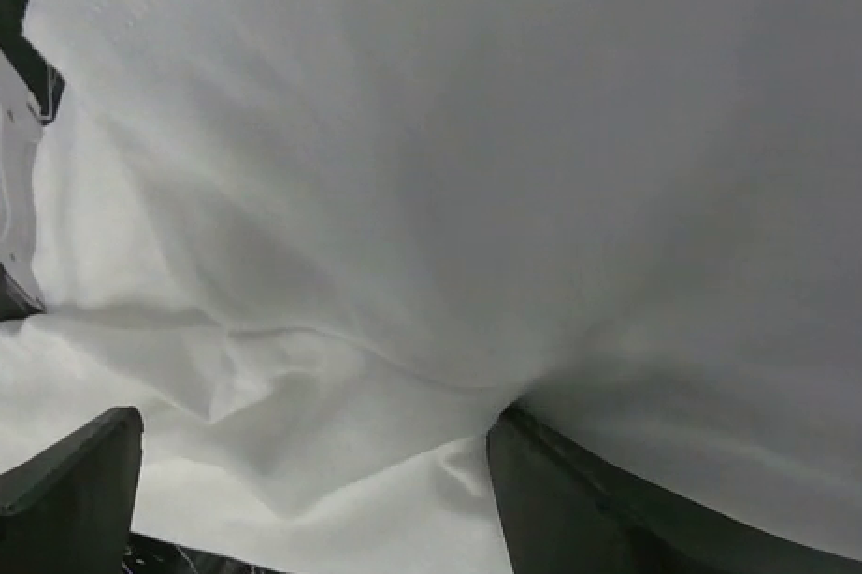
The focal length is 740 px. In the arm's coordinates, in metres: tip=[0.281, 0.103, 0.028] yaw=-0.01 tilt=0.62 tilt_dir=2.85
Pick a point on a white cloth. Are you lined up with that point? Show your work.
White cloth: pixel (417, 148)
Spot straight below the gripper: (357, 374)
Error right in the picture ≈ 0.008 m
Error up in the picture ≈ 0.055 m
Picture right, in the arm's axes = (cos(yaw), sin(yaw)) = (cos(-0.01), sin(-0.01)) = (1.000, -0.010)
Picture up, in the arm's axes = (-sin(yaw), cos(yaw)) = (0.010, 1.000)
Move = error right · picture right + error up · picture up = 0.008 · (1.000, -0.010) + 0.055 · (0.010, 1.000) = (0.009, 0.055) m
New position = tip + move = (0.281, 0.103) + (0.009, 0.055) = (0.290, 0.158) m
Distance to move = √(0.009² + 0.055²) = 0.056 m
Lined up (within 0.02 m)? 0.056 ≥ 0.02, so no
